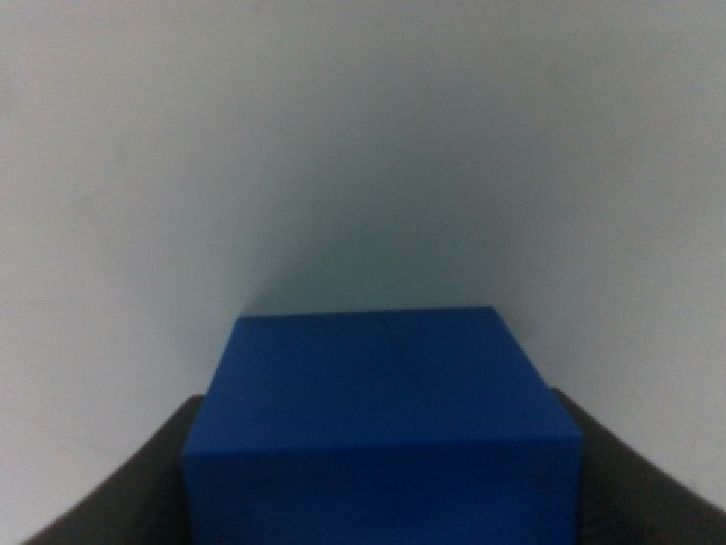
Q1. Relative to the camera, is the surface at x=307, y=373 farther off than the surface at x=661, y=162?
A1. no

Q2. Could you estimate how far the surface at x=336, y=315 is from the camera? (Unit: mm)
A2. about 135 mm

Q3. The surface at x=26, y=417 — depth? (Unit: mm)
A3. about 135 mm

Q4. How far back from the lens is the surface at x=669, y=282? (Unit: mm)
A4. about 140 mm

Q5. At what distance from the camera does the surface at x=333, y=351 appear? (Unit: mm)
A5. about 119 mm

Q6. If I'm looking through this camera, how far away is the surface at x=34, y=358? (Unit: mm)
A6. about 131 mm

